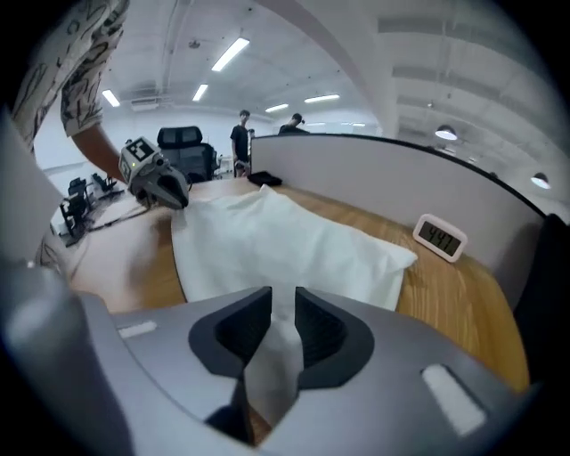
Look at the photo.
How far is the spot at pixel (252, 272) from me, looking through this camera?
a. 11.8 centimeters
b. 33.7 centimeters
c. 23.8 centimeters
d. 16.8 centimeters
d. 16.8 centimeters
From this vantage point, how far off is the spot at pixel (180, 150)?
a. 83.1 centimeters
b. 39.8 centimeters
a. 83.1 centimeters
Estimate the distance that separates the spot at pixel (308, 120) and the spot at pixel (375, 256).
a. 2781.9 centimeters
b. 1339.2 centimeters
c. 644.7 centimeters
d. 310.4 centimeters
c. 644.7 centimeters
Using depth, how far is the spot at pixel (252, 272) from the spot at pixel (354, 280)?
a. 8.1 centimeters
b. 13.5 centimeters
b. 13.5 centimeters
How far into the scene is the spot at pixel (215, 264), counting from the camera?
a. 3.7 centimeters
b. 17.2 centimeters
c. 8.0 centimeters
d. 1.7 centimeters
b. 17.2 centimeters
